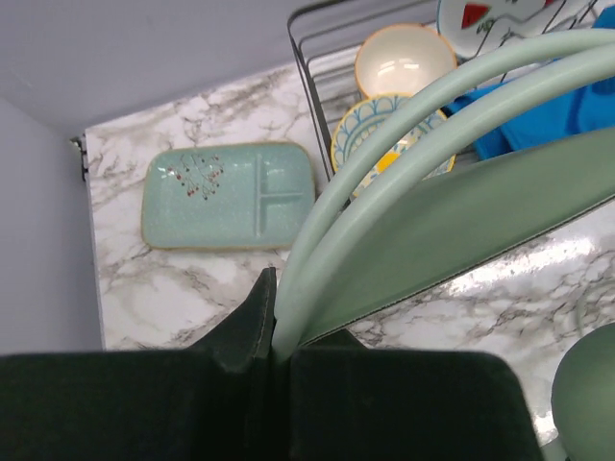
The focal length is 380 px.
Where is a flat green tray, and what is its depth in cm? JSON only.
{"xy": [225, 198], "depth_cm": 48.1}
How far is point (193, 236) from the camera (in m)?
0.469
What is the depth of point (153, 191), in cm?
48.3
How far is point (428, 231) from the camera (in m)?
0.084
